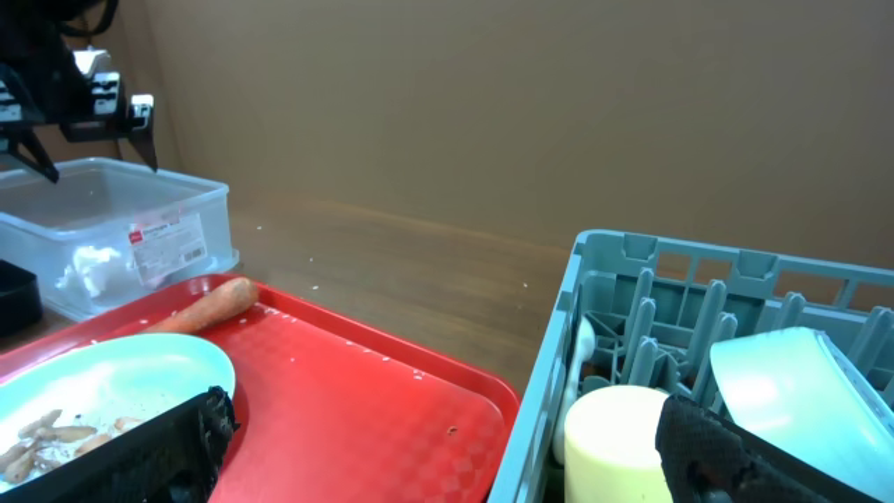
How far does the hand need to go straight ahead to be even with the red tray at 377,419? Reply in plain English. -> For the fingertips to be even with the red tray at 377,419, the arm must advance 7.2 inches.
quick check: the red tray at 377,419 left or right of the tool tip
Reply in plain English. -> With the gripper as reference, the red tray at 377,419 sits to the left.
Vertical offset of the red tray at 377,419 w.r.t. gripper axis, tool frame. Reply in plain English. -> Seen from the wrist camera, the red tray at 377,419 sits off the gripper axis vertically, at 7.3 inches down.
